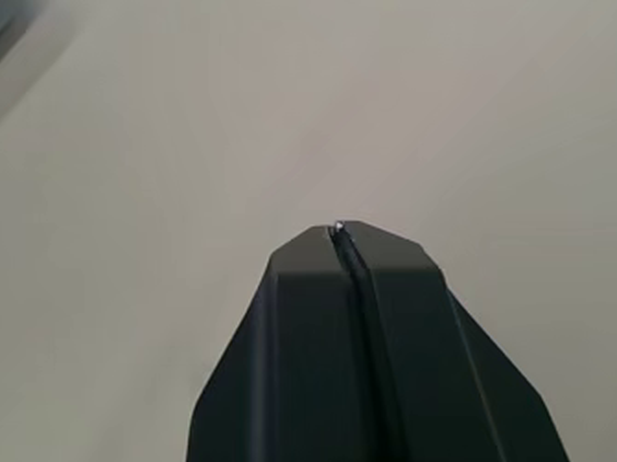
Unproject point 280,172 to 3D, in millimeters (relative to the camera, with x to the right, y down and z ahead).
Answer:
(-7, -15, 187)

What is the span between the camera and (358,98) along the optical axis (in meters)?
0.19

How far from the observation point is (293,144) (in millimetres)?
190

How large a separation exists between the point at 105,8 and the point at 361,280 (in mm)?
181

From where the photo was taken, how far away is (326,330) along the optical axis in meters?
0.07

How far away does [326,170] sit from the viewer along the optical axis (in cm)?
18.4

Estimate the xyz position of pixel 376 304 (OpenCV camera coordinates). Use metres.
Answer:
(0.006, 0.007, 0.070)

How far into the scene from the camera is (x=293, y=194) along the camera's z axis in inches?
7.21

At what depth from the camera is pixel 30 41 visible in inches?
8.76

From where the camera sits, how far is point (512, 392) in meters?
0.07

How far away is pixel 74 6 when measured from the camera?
22.6 cm

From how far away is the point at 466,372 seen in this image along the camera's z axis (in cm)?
6.6

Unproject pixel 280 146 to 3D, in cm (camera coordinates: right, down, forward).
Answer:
(-0.7, -2.2, 19.0)
